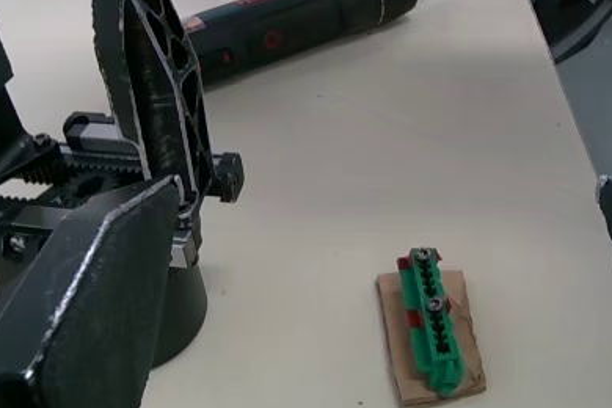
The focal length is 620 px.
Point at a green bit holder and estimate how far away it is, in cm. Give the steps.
Location: (430, 325)
Edge pixels: (414, 250), (446, 394)
Span in the image = √((446 − 414)² + (394 − 250)²) = 148 px
Real span ≈ 4.7 cm
Distance = focal length × real span / span in the image = 620 × 4.7 / 148 = 19.7 cm
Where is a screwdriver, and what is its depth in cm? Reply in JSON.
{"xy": [250, 33], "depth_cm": 31.7}
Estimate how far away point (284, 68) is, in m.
0.338
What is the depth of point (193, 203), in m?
0.168
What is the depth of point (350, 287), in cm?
22.1
